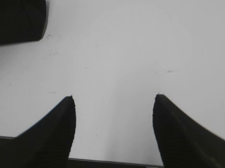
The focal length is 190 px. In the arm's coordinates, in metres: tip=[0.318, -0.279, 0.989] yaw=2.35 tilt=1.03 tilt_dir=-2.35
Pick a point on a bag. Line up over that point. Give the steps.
Bag: pixel (15, 12)
Spot straight below the gripper: (116, 165)
Offset right in the image ≈ -0.198 m
Offset up in the image ≈ 0.272 m
Image right, in the arm's axes = (cos(yaw), sin(yaw)) = (cos(2.35), sin(2.35)) = (-0.703, 0.711)
Image up, in the arm's axes = (-sin(yaw), cos(yaw)) = (-0.711, -0.703)
Move = offset right × image right + offset up × image up = -0.198 × (-0.703, 0.711) + 0.272 × (-0.711, -0.703) = (-0.054, -0.332) m
New position = tip + move = (0.318, -0.279) + (-0.054, -0.332) = (0.264, -0.611) m
Distance to move = √((-0.054)² + (-0.332)²) = 0.336 m
Lined up to begin with (within 0.02 m)? 0.336 ≥ 0.02, so no
